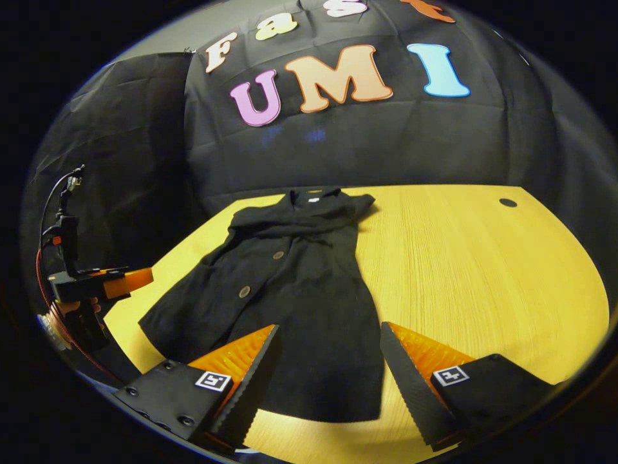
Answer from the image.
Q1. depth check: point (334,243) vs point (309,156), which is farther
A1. It's point (309,156).

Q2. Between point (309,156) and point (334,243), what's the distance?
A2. My estimate is 591mm.

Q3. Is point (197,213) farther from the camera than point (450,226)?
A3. Yes

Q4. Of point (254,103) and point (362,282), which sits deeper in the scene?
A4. The farther one is point (254,103).

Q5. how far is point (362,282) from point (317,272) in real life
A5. 74mm or so.

